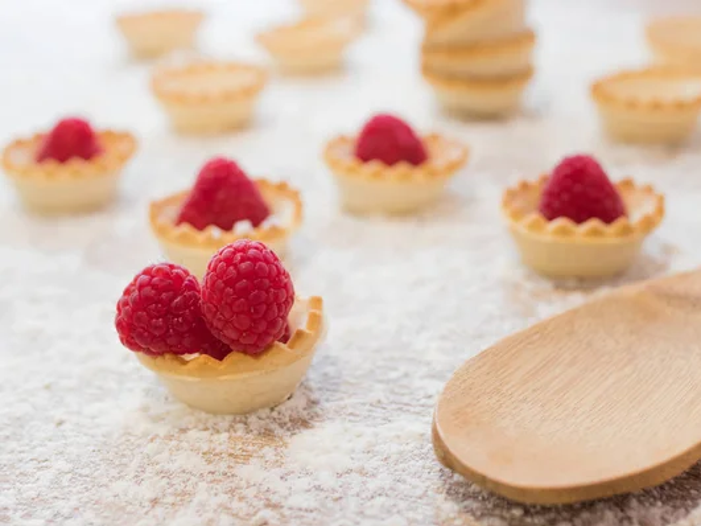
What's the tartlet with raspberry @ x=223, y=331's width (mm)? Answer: 44
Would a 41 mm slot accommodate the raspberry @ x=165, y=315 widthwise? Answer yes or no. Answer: Yes.
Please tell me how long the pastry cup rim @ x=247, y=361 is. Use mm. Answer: 40
